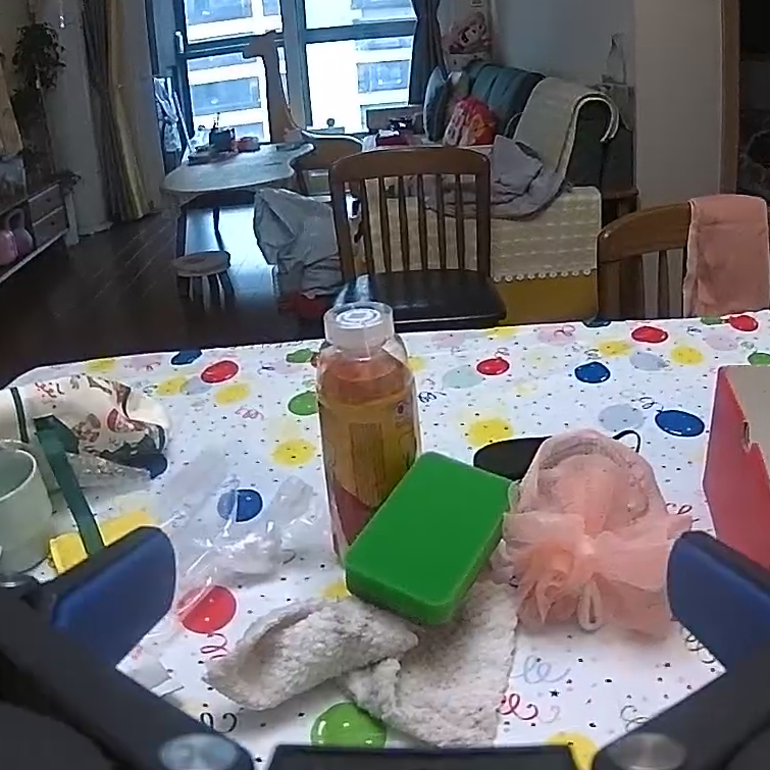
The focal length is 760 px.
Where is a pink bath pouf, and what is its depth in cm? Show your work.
Position in the image: (591, 533)
Opposite edges: (578, 627), (609, 437)
Span in the image = sqrt((609 - 578)**2 + (627 - 437)**2) = 193 px
Physical span ~ 12.6 cm
Distance = focal length * physical span / span in the image = 760 * 12.6 / 193 = 49.6 cm
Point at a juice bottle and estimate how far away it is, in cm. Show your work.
Position in the image: (368, 424)
Opposite edges: (321, 430), (418, 421)
Span in the image = sqrt((418 - 321)**2 + (430 - 421)**2) = 97 px
Physical span ~ 6.5 cm
Distance = focal length * physical span / span in the image = 760 * 6.5 / 97 = 50.9 cm
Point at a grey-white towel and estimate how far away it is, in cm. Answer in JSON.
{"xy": [363, 651], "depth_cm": 42.3}
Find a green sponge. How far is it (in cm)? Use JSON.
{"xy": [429, 539], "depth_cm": 44.9}
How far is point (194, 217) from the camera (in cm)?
395.2
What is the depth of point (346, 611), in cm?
42.9
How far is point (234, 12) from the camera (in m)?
4.805
